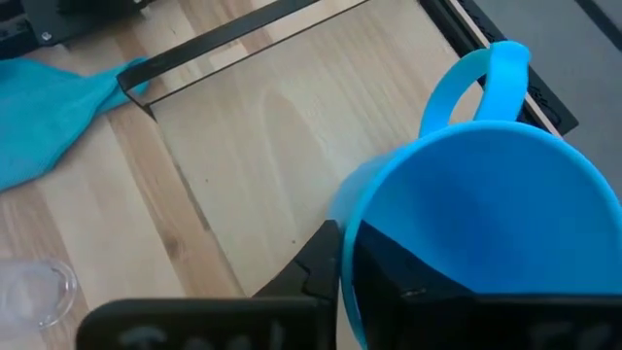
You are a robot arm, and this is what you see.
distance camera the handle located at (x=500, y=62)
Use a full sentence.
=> The handle located at (x=500, y=62) appears at a camera distance of 11.2 cm.
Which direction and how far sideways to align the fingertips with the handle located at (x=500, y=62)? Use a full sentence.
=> The side offset from the fingertips to the handle located at (x=500, y=62) works out to 5.7 cm right.
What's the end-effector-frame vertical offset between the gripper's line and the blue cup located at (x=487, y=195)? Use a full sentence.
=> The end-effector-frame vertical offset from the gripper line to the blue cup located at (x=487, y=195) comes out to 0.3 cm up.
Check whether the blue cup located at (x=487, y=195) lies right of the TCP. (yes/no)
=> yes
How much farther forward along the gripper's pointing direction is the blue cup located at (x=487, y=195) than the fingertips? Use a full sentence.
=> Only counting the approach direction, the blue cup located at (x=487, y=195) is forward of the fingertip plane by 2.2 cm.
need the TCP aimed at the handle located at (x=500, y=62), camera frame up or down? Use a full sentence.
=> Pointing the TCP at the handle located at (x=500, y=62) means moving it in the image up.
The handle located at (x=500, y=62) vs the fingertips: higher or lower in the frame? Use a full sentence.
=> In the frame, the handle located at (x=500, y=62) appears higher than the fingertips.
